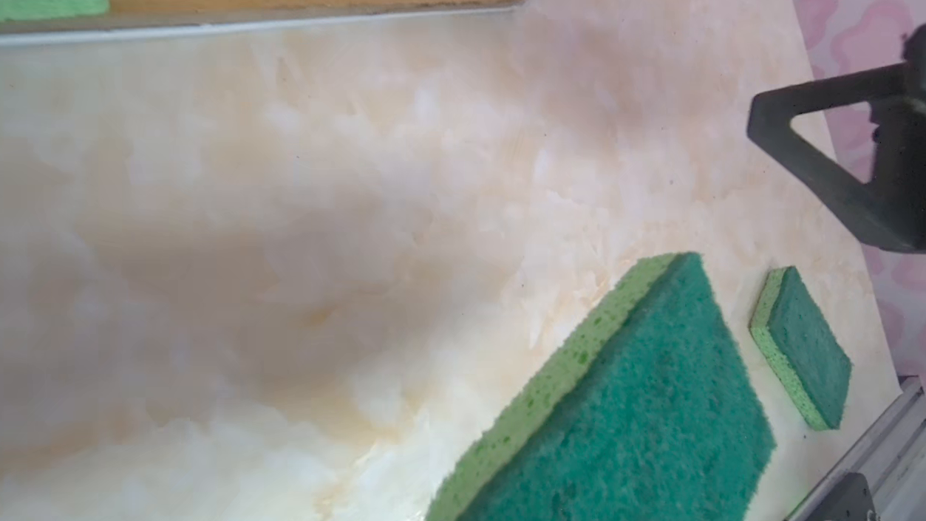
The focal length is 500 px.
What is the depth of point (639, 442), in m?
0.12
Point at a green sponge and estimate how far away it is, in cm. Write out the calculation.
Pixel: (789, 327)
Edges: (764, 285), (841, 417)
Size in the image = √((841 - 764)² + (417 - 285)²) = 153 px
True size ≈ 12.6 cm
Distance from the camera = focal length × true size / size in the image = 500 × 12.6 / 153 = 41.2 cm
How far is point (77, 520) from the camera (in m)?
0.16
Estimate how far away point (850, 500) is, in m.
0.42
